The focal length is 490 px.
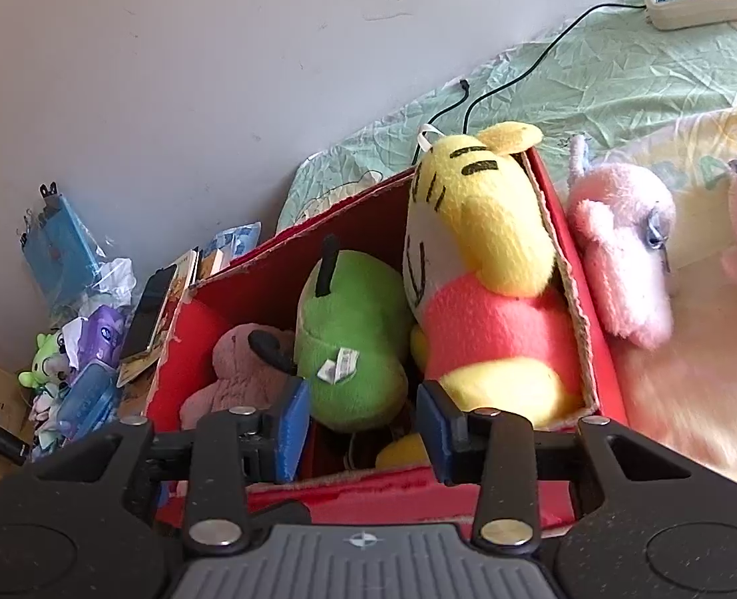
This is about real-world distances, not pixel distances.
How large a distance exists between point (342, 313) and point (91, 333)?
0.712m

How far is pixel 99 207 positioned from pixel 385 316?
0.806m

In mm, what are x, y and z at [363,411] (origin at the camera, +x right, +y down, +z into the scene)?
(-2, 53, 233)

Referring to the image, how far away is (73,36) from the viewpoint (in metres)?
0.591

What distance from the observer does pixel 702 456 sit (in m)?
0.212

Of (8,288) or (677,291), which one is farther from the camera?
(8,288)

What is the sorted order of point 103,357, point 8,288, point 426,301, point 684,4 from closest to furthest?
1. point 426,301
2. point 684,4
3. point 103,357
4. point 8,288

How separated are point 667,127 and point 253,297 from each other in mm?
371

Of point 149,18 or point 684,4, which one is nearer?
point 684,4

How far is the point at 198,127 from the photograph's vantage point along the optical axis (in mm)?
719

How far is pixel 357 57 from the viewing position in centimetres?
62.4

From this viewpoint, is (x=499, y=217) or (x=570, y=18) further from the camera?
(x=570, y=18)

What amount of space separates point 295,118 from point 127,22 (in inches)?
11.93

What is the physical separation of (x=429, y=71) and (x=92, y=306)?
0.739m

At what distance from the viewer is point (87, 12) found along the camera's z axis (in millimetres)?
565

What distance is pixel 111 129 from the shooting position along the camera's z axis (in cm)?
72.3

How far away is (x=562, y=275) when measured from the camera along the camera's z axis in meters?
0.188

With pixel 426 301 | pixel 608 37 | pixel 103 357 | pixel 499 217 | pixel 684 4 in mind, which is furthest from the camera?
pixel 103 357

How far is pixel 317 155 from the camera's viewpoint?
0.734 meters

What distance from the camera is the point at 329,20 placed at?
58.5 cm

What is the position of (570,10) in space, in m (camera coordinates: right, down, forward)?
(0.272, -0.379, 0.539)

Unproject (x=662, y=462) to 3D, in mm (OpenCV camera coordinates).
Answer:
(50, 29, 72)

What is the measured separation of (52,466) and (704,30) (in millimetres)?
608
